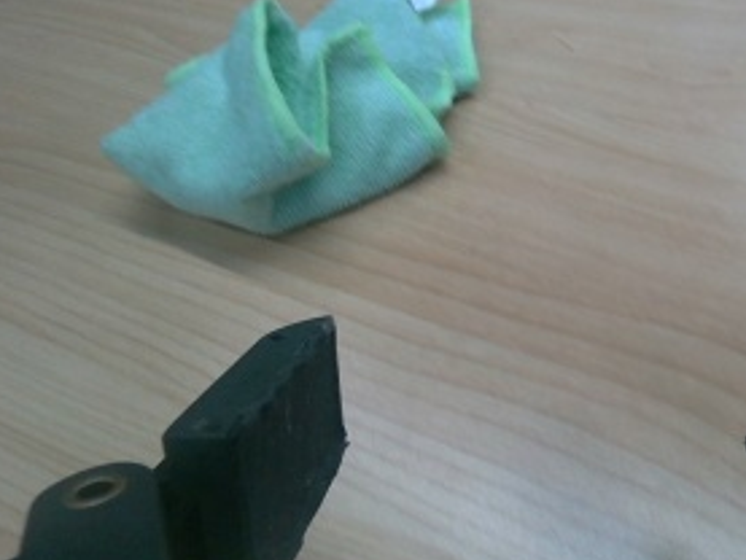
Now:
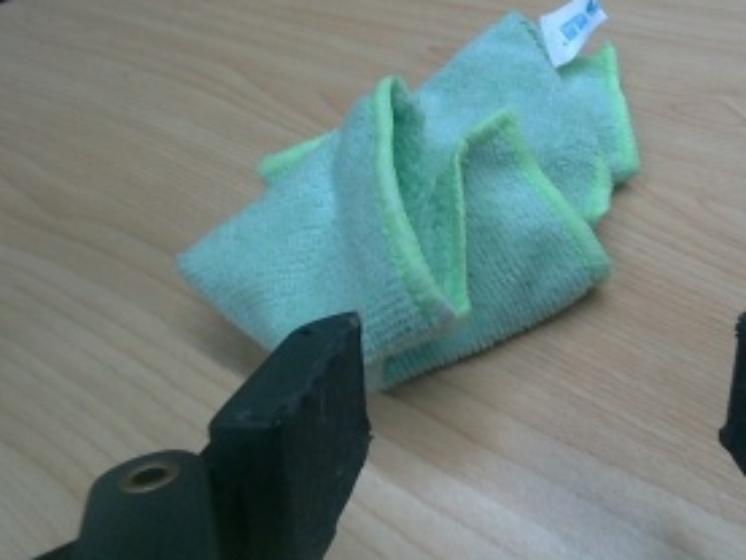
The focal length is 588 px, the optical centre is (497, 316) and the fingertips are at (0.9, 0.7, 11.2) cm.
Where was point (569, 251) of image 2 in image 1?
[413, 126]
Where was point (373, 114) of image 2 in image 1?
[250, 20]
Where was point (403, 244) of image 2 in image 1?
[274, 103]
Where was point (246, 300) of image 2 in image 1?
[159, 166]
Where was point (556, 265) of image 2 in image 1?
[403, 137]
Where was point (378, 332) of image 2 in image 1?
[260, 165]
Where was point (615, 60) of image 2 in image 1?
[468, 7]
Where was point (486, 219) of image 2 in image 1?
[348, 106]
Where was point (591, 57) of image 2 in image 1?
[449, 5]
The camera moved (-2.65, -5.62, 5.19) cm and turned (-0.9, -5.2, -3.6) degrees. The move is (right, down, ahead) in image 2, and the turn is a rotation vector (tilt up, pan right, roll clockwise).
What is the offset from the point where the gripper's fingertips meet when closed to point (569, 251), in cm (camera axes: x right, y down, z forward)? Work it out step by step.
Same point in image 1: (413, 126)
Lens distortion: small
Without the rotation = (413, 126) rotated by (0.9, 5.2, 3.6) degrees = (479, 114)
Parallax in y = 114 - 251 = -137 px
Pixels from centre = 114 - 316 = -202 px
Depth = (focal length · move down - pixels from centre · move ahead) / parallax = (588 · (-5.62) - (-202) · 5.19) / (-137) = (-3304.56 - (-1048.38)) / (-137) = -2256.18 / (-137) = 16.5 cm
Right of the camera = (x - centre x) · depth / focal length = (569 - 497) · 16.5 / 588 = 2.0 cm
Down from the camera = (y - centre y) · depth / focal length = (251 - 316) · 16.5 / 588 = -1.8 cm
From the fingertips = (right, down, depth) - fingertips = (2.0, -1.8, 16.5) - (0.9, 0.7, 11.2) = (1.1, -2.5, 5.3) cm
If I closed now, would that point be between the fingertips? no
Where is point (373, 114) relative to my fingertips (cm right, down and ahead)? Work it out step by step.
Same point in image 1: (250, 20)
Lens distortion: small
Without the rotation = (250, 20) rotated by (0.9, 5.2, 3.6) degrees = (328, 5)
Parallax in y = 5 - 114 = -109 px
Pixels from centre = 5 - 316 = -311 px
Depth = (focal length · move down - pixels from centre · move ahead) / parallax = (588 · (-5.62) - (-311) · 5.19) / (-109) = (-3304.56 - (-1614.09)) / (-109) = -1690.47 / (-109) = 15.5 cm
Right of the camera = (x - centre x) · depth / focal length = (373 - 497) · 15.5 / 588 = -3.3 cm
Down from the camera = (y - centre y) · depth / focal length = (114 - 316) · 15.5 / 588 = -5.3 cm
From the fingertips = (right, down, depth) - fingertips = (-3.3, -5.3, 15.5) - (0.9, 0.7, 11.2) = (-4.2, -6.0, 4.3) cm
If I closed now, would that point be between the fingertips? no
